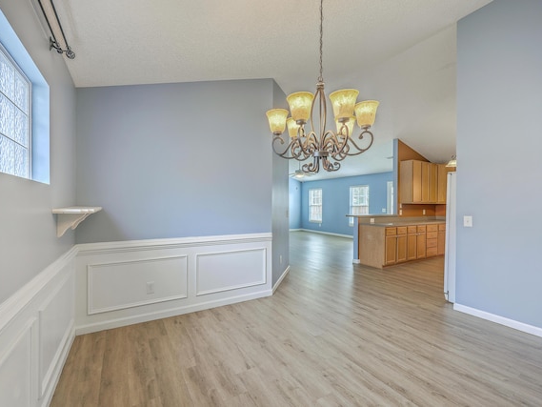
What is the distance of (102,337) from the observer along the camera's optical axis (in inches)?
88.4

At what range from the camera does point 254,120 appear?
10.4ft

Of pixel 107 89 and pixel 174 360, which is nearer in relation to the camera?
pixel 174 360

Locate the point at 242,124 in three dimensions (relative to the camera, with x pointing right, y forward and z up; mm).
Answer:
(-360, 3091, 974)

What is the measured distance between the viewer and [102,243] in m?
2.40

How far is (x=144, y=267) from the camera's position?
2.58 meters

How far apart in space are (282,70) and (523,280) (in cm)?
322

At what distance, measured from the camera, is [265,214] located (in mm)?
3257

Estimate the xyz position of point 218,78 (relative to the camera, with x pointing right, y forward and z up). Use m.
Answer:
(-0.62, 2.91, 1.45)

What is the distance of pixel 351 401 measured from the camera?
156cm

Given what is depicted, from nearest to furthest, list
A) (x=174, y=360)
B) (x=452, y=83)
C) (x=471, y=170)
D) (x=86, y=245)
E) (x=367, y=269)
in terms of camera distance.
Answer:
(x=174, y=360), (x=86, y=245), (x=471, y=170), (x=452, y=83), (x=367, y=269)

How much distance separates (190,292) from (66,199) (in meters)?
1.51

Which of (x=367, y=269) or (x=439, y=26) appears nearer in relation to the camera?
(x=439, y=26)

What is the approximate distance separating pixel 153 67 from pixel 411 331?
3515mm

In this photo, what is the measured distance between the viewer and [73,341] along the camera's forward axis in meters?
2.17

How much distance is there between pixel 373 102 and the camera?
6.39 ft

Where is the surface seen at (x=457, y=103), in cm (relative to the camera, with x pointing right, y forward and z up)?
(206, 288, 111)

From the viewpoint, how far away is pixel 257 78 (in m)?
3.19

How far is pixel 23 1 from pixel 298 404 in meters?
2.70

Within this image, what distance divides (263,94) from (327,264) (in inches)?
136

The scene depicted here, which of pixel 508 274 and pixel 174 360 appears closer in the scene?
pixel 174 360

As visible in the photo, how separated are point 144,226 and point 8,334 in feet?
5.40

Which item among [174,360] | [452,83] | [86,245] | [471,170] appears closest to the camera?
[174,360]
